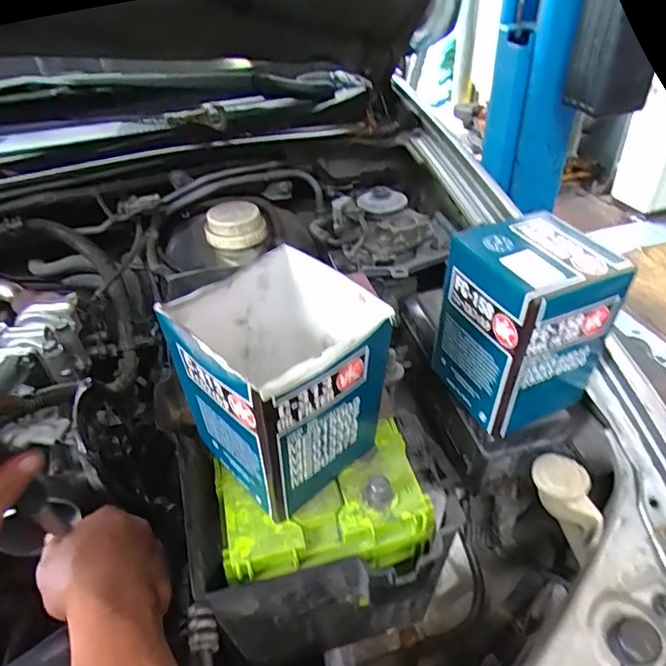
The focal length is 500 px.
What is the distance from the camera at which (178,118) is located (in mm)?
693

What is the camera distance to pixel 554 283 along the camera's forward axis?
0.36 metres

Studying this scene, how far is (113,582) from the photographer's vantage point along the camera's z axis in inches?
14.66

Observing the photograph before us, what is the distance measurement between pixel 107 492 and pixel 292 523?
7.95 inches

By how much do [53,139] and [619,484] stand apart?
764 millimetres

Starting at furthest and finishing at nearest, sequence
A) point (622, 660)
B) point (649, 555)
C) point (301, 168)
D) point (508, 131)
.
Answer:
point (508, 131), point (301, 168), point (649, 555), point (622, 660)

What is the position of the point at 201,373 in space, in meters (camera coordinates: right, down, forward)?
(-0.085, 0.026, 0.327)

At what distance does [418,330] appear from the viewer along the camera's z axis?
0.60m

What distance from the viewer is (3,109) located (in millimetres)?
686

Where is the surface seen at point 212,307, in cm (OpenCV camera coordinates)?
(-8.9, -1.8, 37.4)

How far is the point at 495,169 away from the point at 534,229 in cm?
147.3

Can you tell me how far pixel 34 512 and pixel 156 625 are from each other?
12.5 centimetres

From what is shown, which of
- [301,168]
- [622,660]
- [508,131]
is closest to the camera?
[622,660]

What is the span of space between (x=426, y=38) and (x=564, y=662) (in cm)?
126.4

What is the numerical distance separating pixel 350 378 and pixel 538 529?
0.34 meters

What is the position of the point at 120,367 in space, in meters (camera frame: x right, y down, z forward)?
(-0.278, 0.045, 0.661)

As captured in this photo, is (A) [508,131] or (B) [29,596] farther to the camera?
(A) [508,131]

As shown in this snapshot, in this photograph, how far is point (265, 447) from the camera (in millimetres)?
331

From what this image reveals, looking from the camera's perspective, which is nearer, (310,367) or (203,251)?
(310,367)

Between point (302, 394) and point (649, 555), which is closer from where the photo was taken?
point (302, 394)

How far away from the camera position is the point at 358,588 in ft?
1.33

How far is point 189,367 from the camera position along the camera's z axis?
0.34m

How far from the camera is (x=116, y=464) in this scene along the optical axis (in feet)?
1.65
